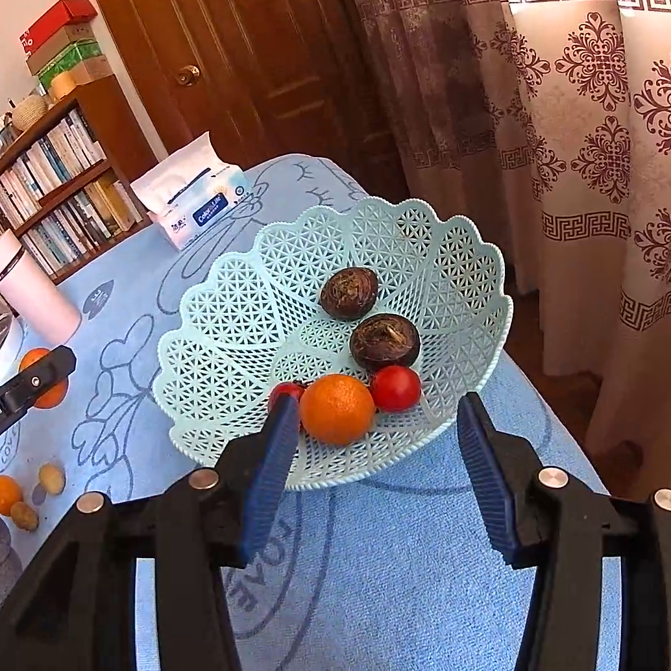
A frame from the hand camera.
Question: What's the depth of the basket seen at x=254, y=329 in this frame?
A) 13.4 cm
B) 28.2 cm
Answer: B)

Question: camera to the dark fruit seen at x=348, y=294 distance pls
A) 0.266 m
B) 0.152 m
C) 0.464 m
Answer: A)

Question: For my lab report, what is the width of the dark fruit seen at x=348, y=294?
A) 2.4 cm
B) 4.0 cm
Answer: B)

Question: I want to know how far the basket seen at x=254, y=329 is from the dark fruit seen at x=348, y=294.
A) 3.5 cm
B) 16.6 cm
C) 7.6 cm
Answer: C)

